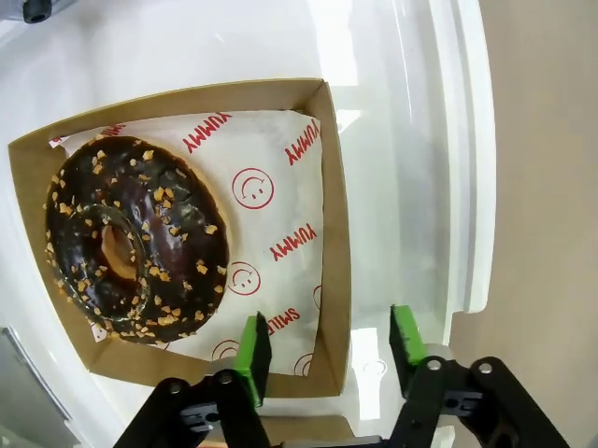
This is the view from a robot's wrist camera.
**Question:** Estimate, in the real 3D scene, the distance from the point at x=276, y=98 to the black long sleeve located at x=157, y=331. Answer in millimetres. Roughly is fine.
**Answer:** The camera can't see the black long sleeve from here.

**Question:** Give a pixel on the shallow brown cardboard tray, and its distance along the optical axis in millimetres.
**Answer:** x=338, y=234, 124mm

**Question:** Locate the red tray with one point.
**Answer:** I'd need a view that shows the red tray, and this one doesn't.

